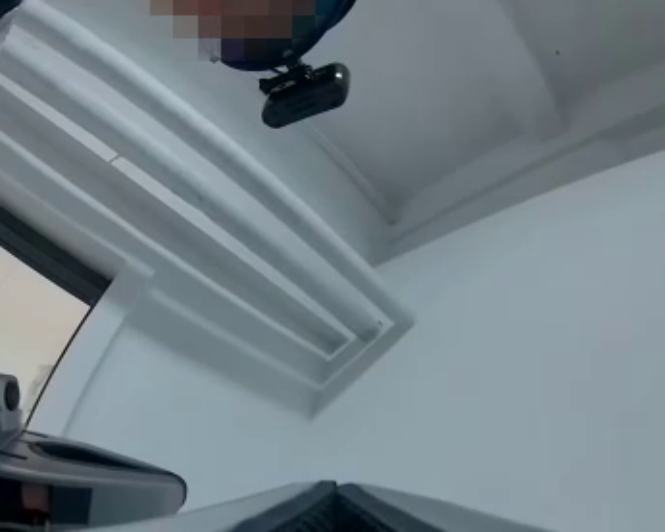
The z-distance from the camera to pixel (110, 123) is eighty centimetres.
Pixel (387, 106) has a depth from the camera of one hundred seventy-nine centimetres.
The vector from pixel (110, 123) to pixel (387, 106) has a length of one hundred fifty-two centimetres.
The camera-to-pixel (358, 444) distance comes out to ninety centimetres.
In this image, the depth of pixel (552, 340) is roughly sixty-seven centimetres.
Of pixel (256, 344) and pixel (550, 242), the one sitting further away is pixel (256, 344).
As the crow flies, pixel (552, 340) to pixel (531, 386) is fifteen centimetres.
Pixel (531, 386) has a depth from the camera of sixty-two centimetres.
